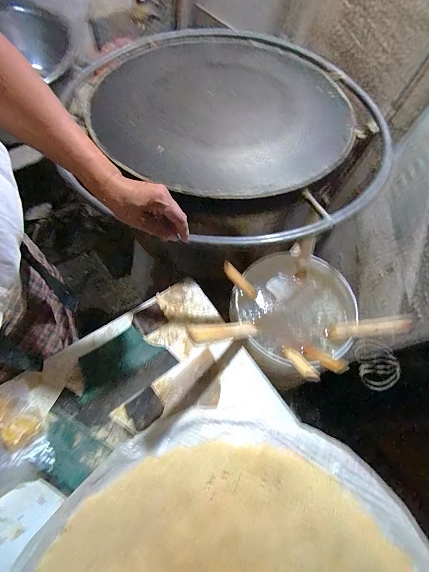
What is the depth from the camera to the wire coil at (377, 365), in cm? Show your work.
Opposite edges: (376, 340), (376, 391)
Physical span parallel to the image plane ≈ 12.3 cm
Span in the image = 391 - 340 = 51 px
Focal length ≈ 280 px
Depth = focal length * physical span / span in the image = 280 * 12.3 / 51 = 67.5 cm
